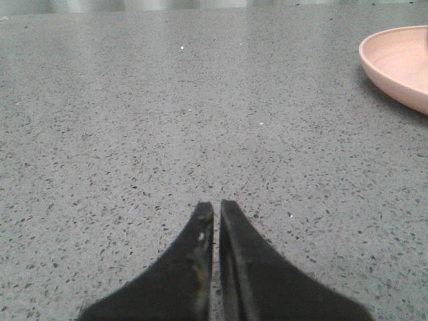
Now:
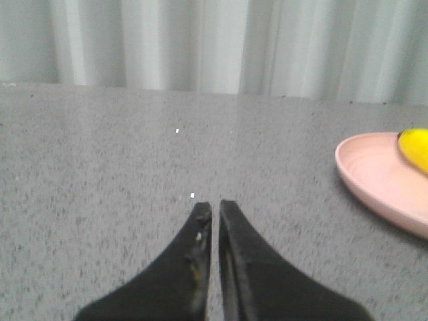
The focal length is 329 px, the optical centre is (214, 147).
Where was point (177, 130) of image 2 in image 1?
[182, 47]
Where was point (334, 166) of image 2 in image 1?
[358, 66]
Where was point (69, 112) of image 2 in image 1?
[66, 38]
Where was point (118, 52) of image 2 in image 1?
out of view
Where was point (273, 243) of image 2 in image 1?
[292, 144]
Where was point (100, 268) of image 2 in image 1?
[111, 178]
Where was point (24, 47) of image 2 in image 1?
out of view
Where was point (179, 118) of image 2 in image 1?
[183, 35]
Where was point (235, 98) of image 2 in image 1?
[243, 11]
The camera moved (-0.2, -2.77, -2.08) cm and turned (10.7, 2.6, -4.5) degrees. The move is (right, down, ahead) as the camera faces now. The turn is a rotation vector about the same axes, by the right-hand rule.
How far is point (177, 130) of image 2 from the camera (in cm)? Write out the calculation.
Match in image 1: (182, 47)
Lens distortion: small
Corrected for the turn = (182, 47) rotated by (-10.7, -2.6, 4.5) degrees = (174, 108)
Disparity in y = 108 - 130 = -22 px
Pixels from centre = 108 - 147 = -39 px
Depth = (focal length * move down - pixels from centre * move ahead) / disparity = (329 * (-2.77) - (-39) * (-2.08)) / (-22) = (-911.33 - 81.12) / (-22) = -992.45 / (-22) = 45.1 cm
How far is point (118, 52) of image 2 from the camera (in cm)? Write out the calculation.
Match in image 1: out of view, so can't triangulate
Estimated depth: about 63.2 cm
